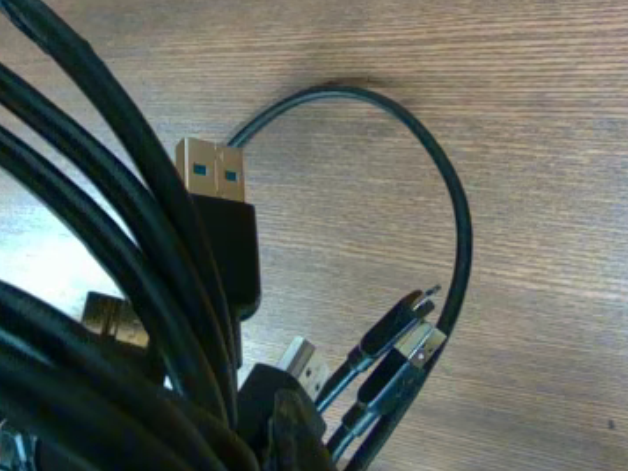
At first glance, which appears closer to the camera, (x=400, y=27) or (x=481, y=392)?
(x=400, y=27)

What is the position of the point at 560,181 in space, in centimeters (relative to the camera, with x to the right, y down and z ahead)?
(10.3, -2.3, 25.2)

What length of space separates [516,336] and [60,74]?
0.301m

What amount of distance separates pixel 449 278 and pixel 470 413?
72mm

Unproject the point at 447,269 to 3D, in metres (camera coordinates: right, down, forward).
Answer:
(0.063, 0.016, 0.282)

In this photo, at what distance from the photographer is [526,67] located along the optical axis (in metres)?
0.243

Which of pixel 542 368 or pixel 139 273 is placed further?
pixel 542 368

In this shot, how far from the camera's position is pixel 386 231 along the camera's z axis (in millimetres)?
289

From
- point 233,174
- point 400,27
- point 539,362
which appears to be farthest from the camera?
point 539,362

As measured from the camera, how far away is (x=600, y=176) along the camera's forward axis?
0.805 feet

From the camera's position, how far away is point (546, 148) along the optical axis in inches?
9.84

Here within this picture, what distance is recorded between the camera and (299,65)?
281mm

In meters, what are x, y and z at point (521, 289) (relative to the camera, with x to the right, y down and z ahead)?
(0.093, 0.024, 0.271)

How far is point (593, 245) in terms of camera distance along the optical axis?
0.833 ft

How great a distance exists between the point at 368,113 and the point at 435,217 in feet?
0.192

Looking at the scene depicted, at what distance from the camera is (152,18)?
0.306 meters

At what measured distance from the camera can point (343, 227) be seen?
0.976 ft

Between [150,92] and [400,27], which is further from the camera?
[150,92]

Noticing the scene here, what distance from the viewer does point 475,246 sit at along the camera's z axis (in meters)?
0.274

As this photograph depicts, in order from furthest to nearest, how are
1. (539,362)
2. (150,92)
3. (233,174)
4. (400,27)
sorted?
(150,92) → (539,362) → (400,27) → (233,174)

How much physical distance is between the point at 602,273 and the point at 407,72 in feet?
0.393

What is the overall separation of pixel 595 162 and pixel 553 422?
124 mm

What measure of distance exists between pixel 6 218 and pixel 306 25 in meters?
0.276
